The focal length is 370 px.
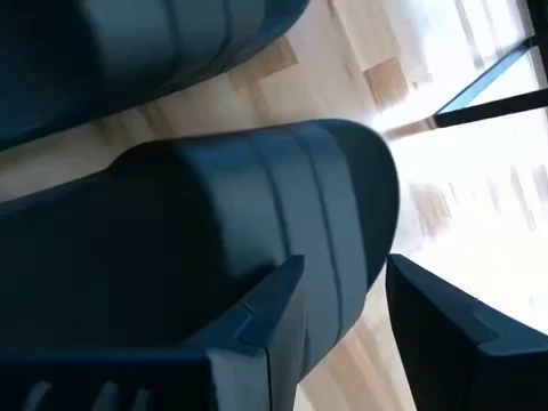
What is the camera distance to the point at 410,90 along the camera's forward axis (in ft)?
0.835

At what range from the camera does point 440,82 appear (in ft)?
0.902

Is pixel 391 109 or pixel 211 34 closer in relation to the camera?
pixel 211 34

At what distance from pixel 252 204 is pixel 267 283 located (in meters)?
0.054

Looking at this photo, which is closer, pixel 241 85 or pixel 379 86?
pixel 241 85

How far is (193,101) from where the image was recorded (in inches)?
6.75

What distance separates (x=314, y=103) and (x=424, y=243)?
0.429ft

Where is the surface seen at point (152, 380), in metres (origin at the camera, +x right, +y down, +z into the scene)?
(-0.012, 0.017, 0.037)

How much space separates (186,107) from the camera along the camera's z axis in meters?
0.169

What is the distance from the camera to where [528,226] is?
352 mm

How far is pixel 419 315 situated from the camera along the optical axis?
0.077 meters

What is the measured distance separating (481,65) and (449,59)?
5.0 cm

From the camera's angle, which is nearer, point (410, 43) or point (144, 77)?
point (144, 77)

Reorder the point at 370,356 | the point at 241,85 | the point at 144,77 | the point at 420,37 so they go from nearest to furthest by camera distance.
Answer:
the point at 144,77 → the point at 241,85 → the point at 370,356 → the point at 420,37

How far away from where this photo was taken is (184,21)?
110 mm

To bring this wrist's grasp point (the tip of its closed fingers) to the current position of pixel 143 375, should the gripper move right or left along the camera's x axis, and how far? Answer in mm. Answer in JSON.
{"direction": "left", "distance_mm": 36}

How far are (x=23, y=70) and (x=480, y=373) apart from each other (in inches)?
5.43

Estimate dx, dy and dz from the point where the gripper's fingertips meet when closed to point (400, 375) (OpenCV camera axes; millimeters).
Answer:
(61, 95, 132)

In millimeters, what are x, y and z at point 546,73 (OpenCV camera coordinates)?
(301, -147, 376)

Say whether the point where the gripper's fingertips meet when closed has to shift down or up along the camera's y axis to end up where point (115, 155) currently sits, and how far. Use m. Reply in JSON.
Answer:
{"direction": "up", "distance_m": 0.038}

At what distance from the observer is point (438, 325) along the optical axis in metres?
0.068

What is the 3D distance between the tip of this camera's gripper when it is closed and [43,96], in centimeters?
10.6

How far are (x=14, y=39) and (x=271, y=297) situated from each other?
10.6 cm

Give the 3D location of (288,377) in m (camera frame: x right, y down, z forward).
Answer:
(0.003, 0.034, 0.074)

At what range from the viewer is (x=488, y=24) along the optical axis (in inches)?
12.48

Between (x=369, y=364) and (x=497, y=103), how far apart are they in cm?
18.6

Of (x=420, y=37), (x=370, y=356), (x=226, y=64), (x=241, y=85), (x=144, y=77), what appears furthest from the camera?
(x=420, y=37)
